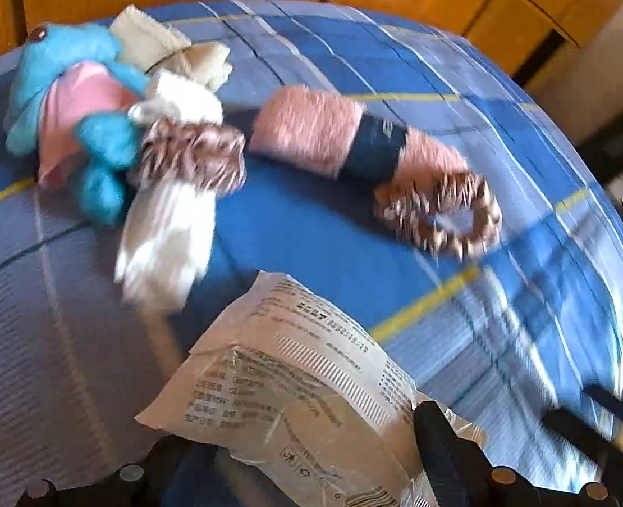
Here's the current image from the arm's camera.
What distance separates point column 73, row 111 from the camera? 129 mm.
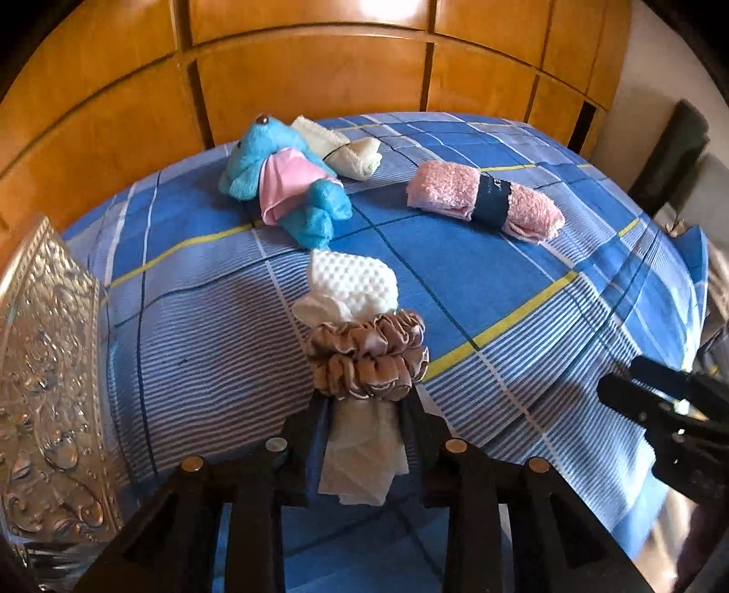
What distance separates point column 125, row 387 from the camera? 110 mm.
